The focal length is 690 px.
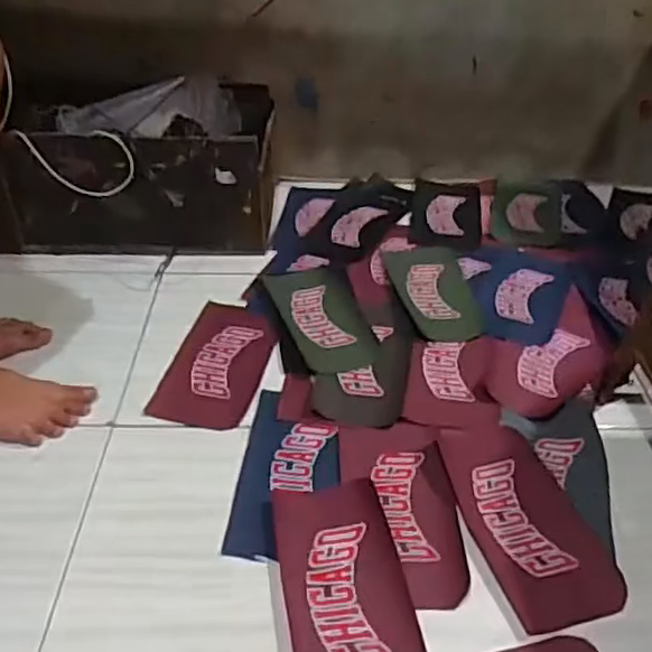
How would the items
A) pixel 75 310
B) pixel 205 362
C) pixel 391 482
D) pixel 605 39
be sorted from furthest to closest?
pixel 605 39, pixel 75 310, pixel 205 362, pixel 391 482

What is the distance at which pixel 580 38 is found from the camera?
1458mm

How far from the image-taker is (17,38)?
1.375 metres

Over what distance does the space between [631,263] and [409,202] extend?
481mm

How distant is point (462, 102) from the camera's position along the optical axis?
1535 mm

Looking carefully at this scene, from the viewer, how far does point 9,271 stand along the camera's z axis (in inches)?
50.57

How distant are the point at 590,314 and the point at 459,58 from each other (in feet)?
2.084

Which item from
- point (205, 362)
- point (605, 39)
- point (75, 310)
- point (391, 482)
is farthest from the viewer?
point (605, 39)

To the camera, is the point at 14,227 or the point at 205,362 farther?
the point at 14,227

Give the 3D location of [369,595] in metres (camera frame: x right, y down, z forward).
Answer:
(0.049, 0.303, 0.779)

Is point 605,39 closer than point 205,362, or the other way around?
point 205,362

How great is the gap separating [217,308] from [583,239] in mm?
770

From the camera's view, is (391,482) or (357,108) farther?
(357,108)

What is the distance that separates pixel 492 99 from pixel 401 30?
25.8 centimetres

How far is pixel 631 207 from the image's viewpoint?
1571mm

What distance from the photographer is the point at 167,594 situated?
0.785m

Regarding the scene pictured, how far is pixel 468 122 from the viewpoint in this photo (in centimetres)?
156.6

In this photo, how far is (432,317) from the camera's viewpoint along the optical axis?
1.200 metres

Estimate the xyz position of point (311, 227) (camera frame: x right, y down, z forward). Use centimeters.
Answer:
(-2.9, -20.5, 144.9)

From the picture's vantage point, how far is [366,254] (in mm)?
1370

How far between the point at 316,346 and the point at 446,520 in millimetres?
378

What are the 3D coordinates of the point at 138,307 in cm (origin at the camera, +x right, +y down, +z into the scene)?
(-33.1, -3.3, 122.3)

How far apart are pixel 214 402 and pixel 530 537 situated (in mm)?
475
